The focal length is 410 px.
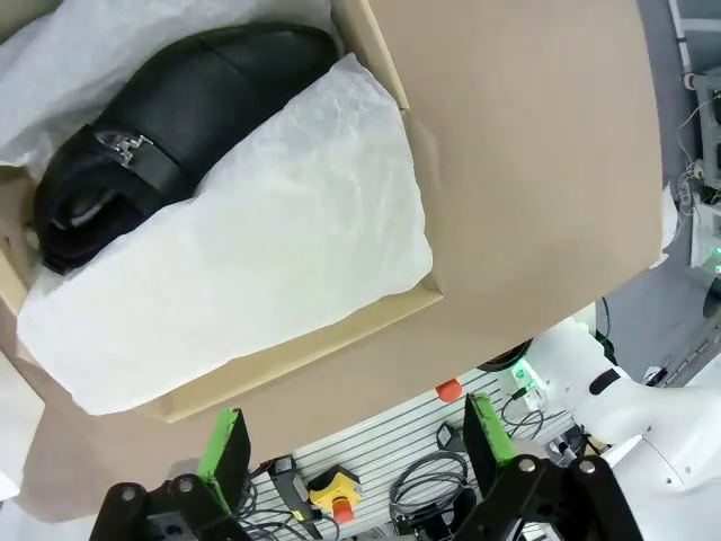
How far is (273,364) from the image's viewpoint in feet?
1.38

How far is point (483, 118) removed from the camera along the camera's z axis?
0.39 m

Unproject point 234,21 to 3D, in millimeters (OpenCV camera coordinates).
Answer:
(-89, -186, 241)

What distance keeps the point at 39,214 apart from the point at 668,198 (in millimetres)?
2233

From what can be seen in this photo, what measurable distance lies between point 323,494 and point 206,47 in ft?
2.43

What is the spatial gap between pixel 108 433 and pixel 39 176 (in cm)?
33.5

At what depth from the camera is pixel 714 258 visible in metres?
1.80

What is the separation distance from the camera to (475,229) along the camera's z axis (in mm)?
438

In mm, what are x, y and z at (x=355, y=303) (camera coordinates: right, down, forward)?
(-3, 16, 326)

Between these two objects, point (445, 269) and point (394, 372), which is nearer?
point (445, 269)

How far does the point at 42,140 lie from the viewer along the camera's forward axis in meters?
0.23

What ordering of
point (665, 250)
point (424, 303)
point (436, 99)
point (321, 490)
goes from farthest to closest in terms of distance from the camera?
point (665, 250), point (321, 490), point (424, 303), point (436, 99)

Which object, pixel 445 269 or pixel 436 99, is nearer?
pixel 436 99

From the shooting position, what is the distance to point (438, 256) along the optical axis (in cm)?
44.2

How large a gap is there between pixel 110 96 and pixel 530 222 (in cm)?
44.5

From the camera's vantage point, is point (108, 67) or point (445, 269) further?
point (445, 269)

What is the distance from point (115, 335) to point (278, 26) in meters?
0.26

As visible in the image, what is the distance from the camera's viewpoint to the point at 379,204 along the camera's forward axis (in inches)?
11.62

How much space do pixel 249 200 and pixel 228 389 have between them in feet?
0.80

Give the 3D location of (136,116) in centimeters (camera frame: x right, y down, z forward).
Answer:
(-15.1, -11.3, 23.3)

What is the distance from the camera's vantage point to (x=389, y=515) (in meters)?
0.88

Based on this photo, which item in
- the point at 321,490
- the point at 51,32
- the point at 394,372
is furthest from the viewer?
the point at 321,490

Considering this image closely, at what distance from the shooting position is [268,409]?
48.1cm
